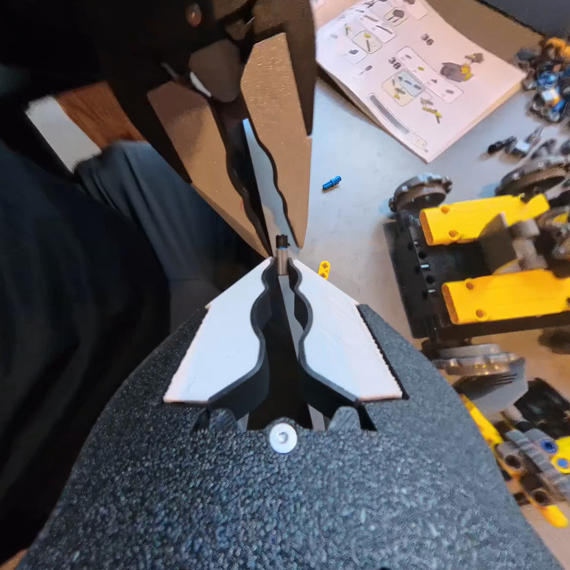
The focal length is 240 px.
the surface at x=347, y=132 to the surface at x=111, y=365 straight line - 28.1 centimeters
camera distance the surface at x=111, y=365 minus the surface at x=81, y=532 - 15.3 centimeters
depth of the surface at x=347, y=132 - 21.3 centimeters
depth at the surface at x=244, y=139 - 21.8 centimeters
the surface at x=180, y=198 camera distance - 32.7 centimeters
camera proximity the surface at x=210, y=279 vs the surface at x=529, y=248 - The surface at x=529, y=248
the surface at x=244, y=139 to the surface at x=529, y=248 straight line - 22.2 centimeters
